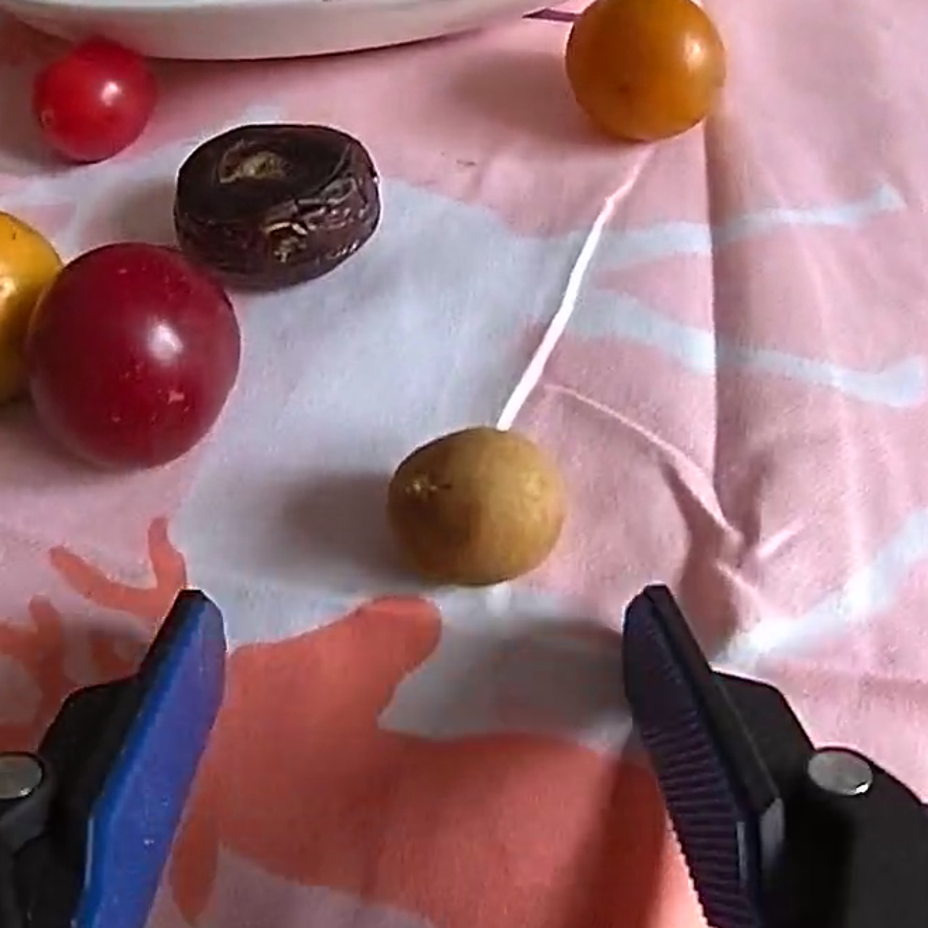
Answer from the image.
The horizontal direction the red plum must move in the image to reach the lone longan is right.
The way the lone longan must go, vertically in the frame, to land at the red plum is up.
